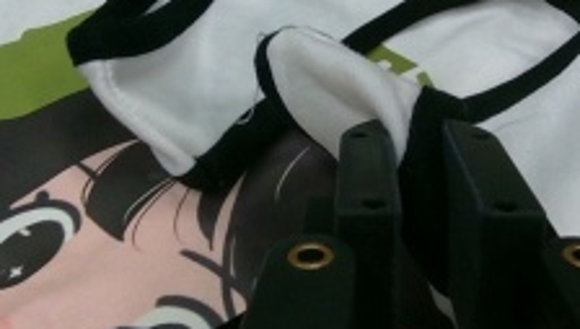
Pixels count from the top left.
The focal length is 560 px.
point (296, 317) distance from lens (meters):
0.060
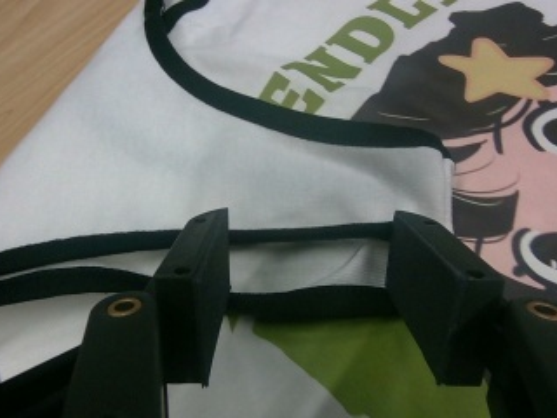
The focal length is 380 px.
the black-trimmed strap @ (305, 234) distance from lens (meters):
0.099
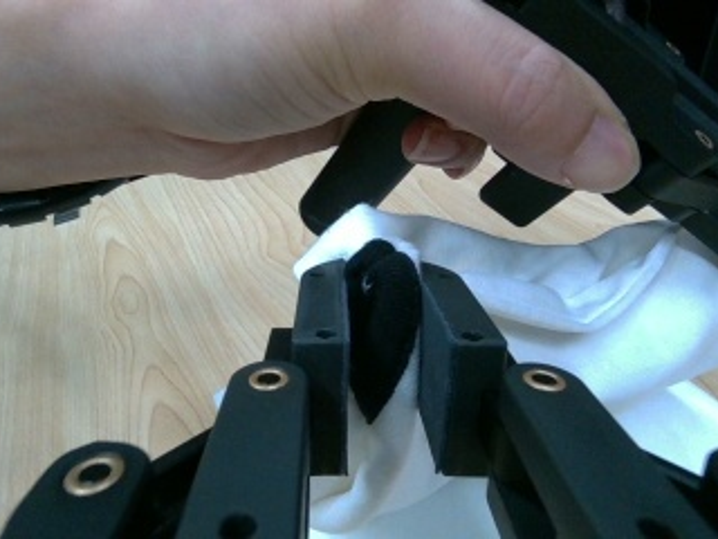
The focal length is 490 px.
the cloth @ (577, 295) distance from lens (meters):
0.138
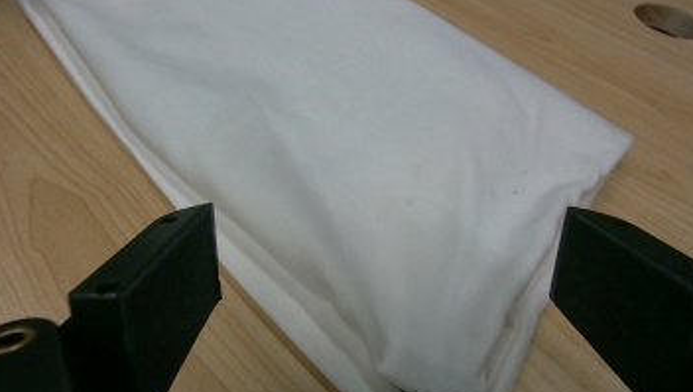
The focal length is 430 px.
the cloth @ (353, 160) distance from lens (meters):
0.190
